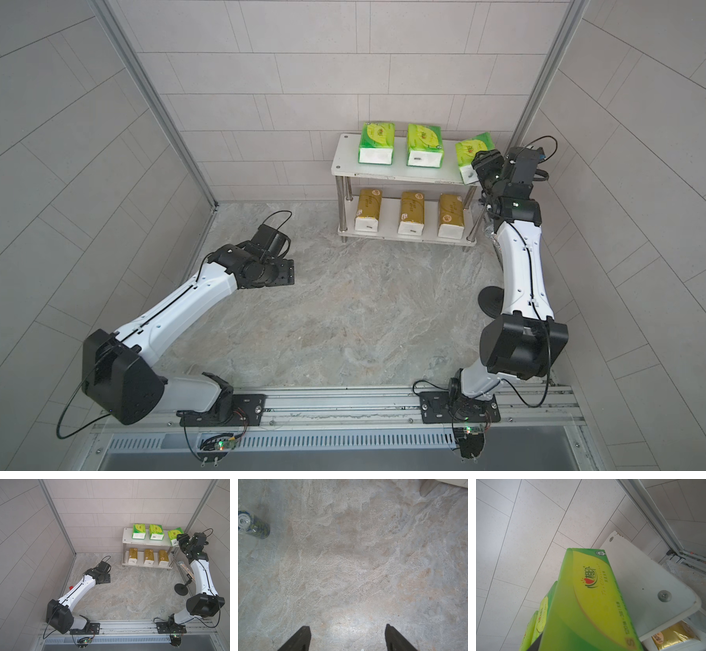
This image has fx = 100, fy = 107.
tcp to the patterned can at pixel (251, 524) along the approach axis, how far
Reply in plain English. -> Looks like 148 millimetres.
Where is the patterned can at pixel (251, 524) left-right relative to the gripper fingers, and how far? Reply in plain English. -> 181 millimetres left or so.
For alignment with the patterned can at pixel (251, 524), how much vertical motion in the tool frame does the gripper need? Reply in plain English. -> Roughly 72 millimetres up.
